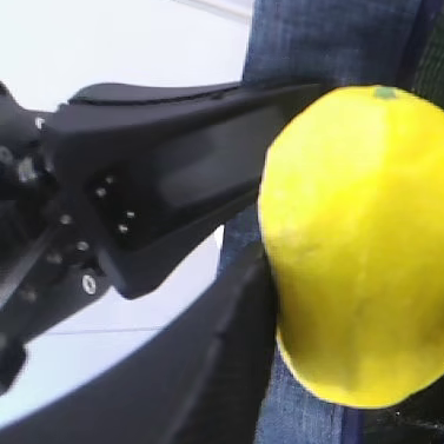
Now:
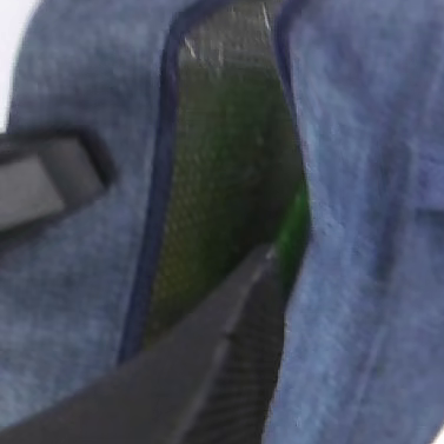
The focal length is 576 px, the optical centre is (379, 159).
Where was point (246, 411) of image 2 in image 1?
on the gripper
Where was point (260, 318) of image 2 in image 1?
on the gripper
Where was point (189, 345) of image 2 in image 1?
on the gripper
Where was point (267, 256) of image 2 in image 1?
on the gripper
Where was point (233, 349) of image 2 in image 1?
on the gripper
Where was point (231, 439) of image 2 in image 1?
on the gripper
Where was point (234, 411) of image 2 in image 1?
on the gripper
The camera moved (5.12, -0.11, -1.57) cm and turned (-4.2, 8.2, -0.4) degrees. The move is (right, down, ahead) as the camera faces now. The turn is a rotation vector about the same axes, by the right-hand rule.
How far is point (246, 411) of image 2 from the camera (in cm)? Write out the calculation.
Match in image 1: it moves with the camera, so can't triangulate
Depth ≈ 9.4 cm
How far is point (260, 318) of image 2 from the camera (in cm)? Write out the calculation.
Match in image 1: it moves with the camera, so can't triangulate
Depth ≈ 10.1 cm
